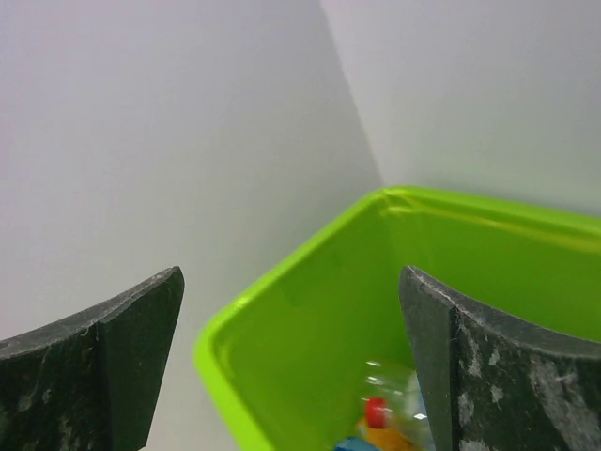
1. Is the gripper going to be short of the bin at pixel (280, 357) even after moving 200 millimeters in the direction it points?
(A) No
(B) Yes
A
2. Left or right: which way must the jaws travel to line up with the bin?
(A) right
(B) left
B
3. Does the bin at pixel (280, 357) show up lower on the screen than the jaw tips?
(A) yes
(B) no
A
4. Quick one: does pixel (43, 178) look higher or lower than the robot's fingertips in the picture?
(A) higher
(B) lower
A
